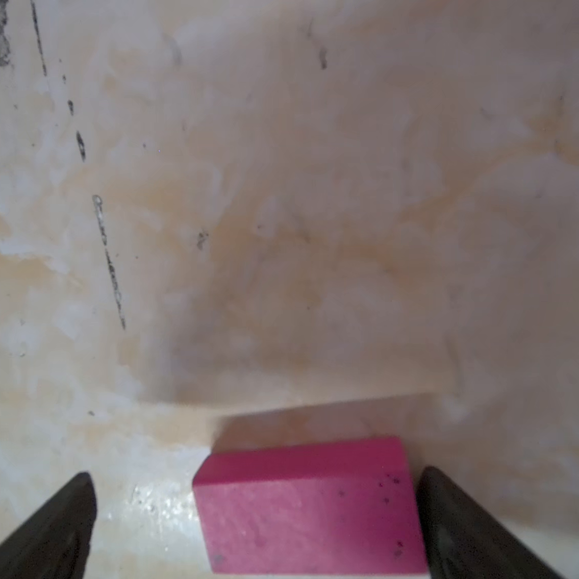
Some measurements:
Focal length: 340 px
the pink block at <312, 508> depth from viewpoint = 9.2 centimeters
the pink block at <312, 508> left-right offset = 1.7 centimeters right
